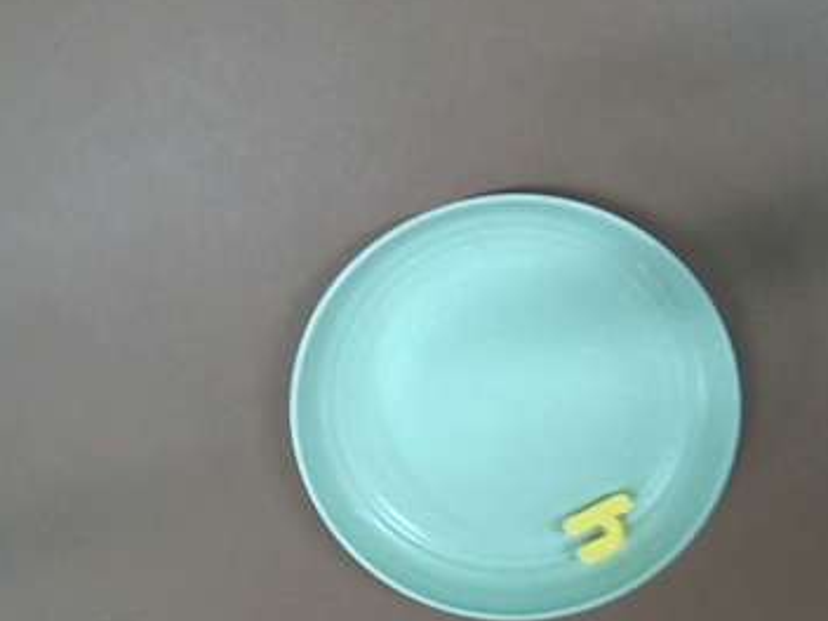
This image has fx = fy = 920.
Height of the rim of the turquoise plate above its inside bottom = 2.2 centimetres
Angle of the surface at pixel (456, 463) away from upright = 89 degrees
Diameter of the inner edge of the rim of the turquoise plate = 19.0 centimetres
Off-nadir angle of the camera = 13 degrees
